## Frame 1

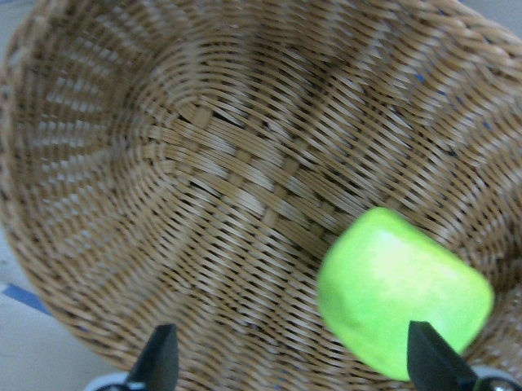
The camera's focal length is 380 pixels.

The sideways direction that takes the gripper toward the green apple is right.
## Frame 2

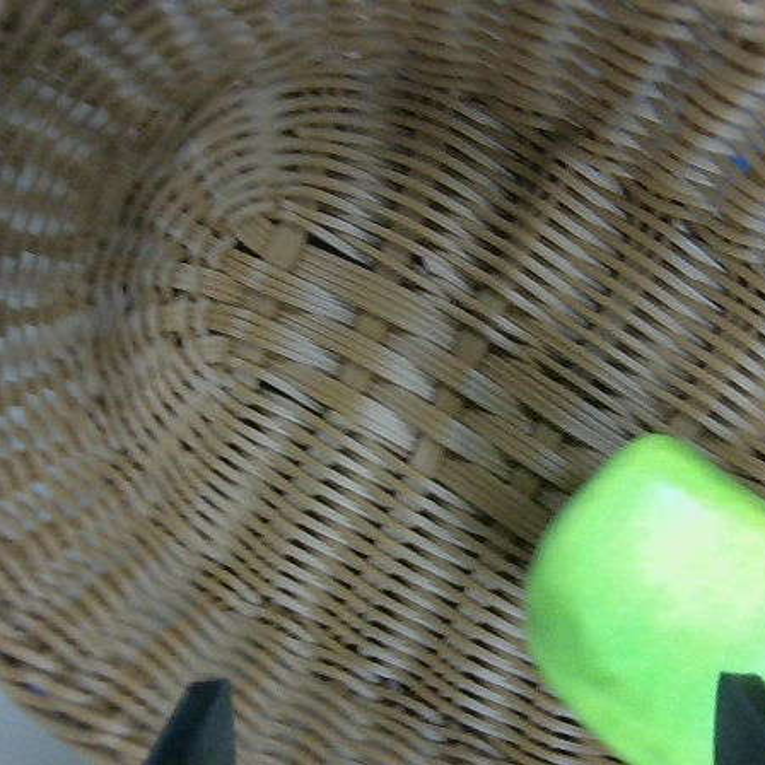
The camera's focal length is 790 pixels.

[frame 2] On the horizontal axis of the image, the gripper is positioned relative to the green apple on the left.
